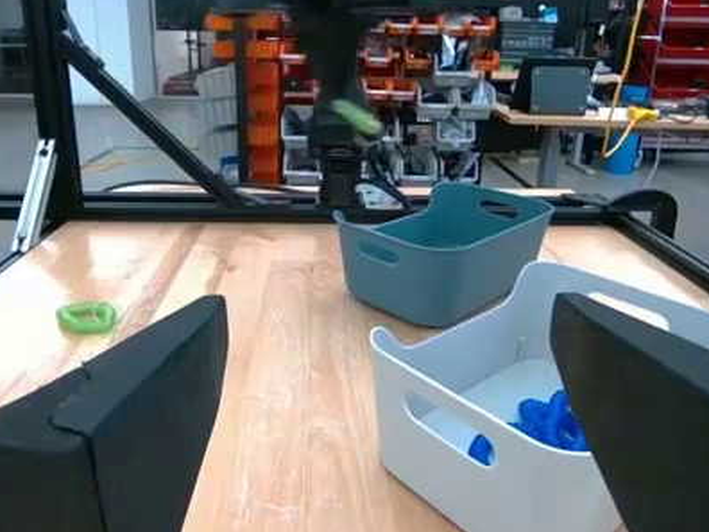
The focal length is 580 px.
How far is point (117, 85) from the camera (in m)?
0.696
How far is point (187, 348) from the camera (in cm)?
8.3
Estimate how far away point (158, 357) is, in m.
0.077
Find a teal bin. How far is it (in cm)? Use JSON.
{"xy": [432, 262], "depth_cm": 46.4}
